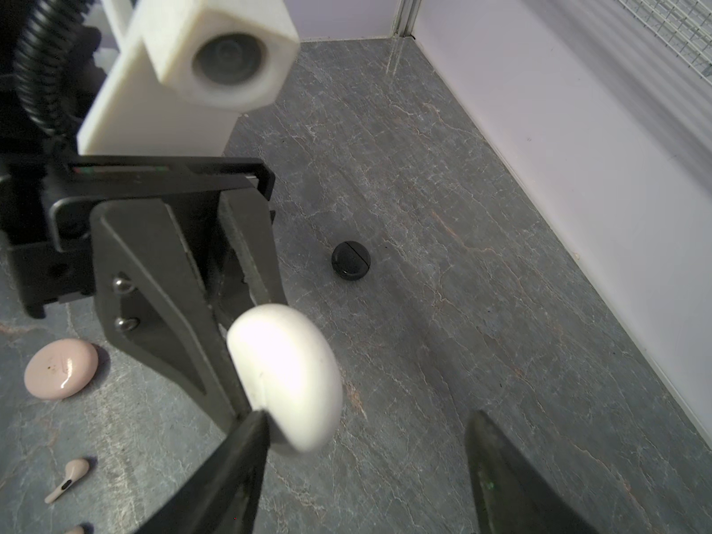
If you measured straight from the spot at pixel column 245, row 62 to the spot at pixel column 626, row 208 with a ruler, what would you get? Roughly 535 mm
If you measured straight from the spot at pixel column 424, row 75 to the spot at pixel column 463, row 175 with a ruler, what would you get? Roughly 248 mm
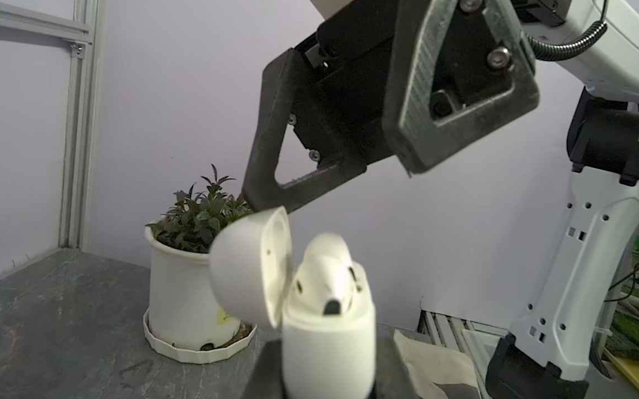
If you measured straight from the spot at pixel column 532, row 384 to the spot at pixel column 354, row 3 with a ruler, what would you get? Roughly 402 mm
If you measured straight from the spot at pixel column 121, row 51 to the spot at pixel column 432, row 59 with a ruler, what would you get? Roughly 762 mm
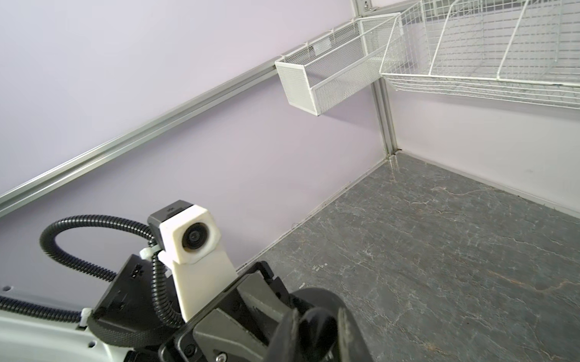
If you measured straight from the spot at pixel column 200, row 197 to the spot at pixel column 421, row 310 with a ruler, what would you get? Roughly 522 mm
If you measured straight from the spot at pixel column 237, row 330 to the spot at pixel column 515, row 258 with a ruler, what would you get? Roughly 503 mm
